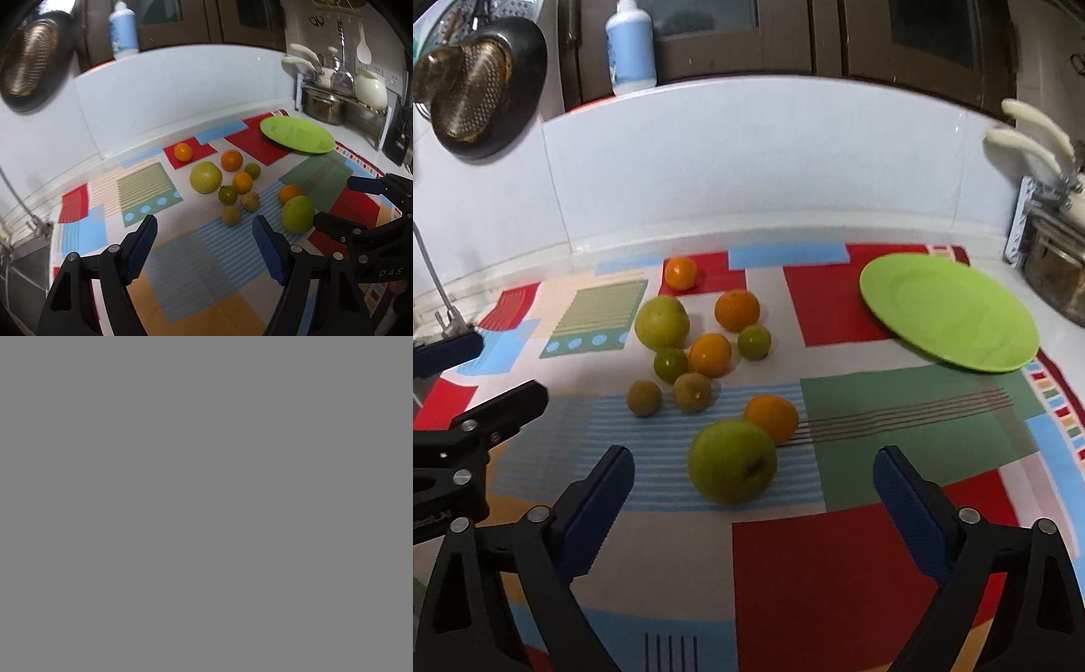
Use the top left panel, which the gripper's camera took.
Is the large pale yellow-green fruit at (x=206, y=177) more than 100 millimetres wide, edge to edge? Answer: No.
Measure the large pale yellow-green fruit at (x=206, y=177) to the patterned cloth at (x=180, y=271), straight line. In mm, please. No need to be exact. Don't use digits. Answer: One hundred thirty-six millimetres.
